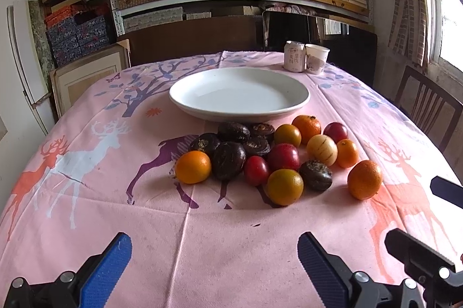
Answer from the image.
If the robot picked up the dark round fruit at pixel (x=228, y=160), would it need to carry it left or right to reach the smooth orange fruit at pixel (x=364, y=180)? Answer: right
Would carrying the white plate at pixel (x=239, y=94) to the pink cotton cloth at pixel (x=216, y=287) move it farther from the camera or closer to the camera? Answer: closer
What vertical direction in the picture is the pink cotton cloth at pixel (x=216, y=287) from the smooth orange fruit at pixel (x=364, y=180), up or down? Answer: down
